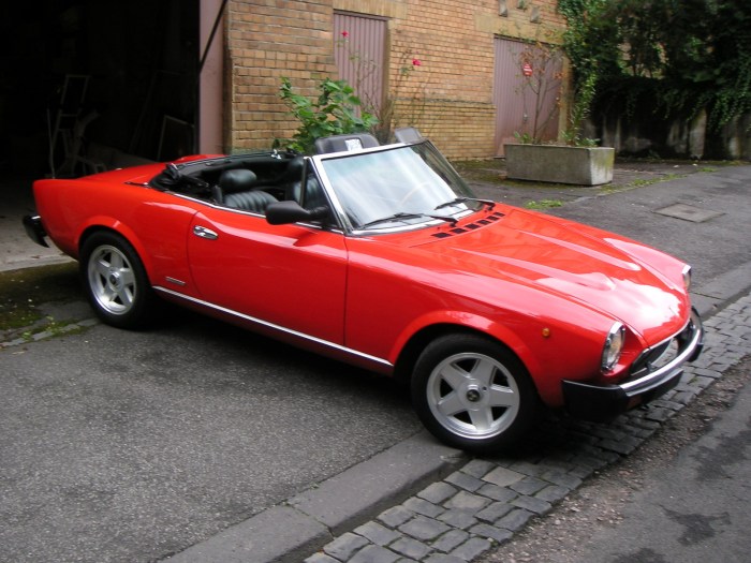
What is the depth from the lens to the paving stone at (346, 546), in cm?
320.5
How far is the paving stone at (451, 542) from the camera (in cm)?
326.8
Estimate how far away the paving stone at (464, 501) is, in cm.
357.4
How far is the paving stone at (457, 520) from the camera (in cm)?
343.6
